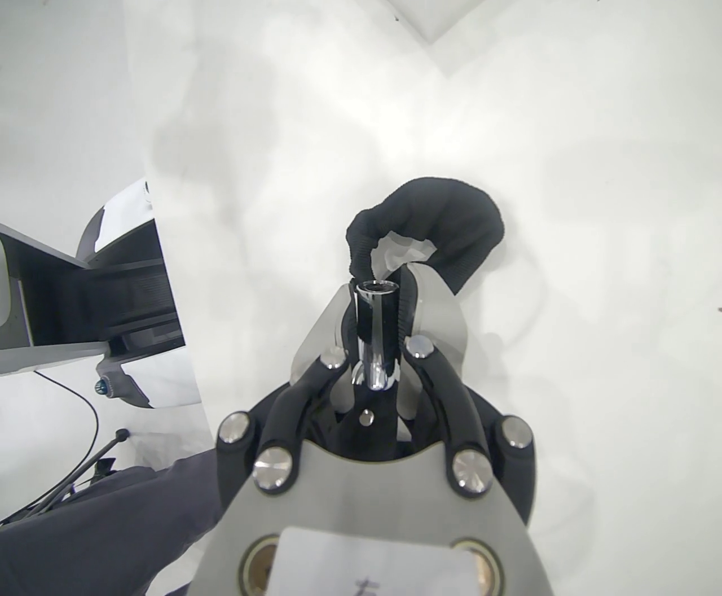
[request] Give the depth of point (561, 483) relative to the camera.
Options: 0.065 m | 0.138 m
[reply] 0.138 m
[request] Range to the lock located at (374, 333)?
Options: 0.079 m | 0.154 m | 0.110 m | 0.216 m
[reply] 0.110 m
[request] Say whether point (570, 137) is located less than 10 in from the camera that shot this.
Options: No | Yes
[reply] Yes
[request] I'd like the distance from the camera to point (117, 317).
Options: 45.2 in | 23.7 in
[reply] 23.7 in
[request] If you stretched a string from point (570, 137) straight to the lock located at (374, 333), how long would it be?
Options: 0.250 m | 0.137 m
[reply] 0.137 m
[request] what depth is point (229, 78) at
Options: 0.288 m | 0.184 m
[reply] 0.184 m
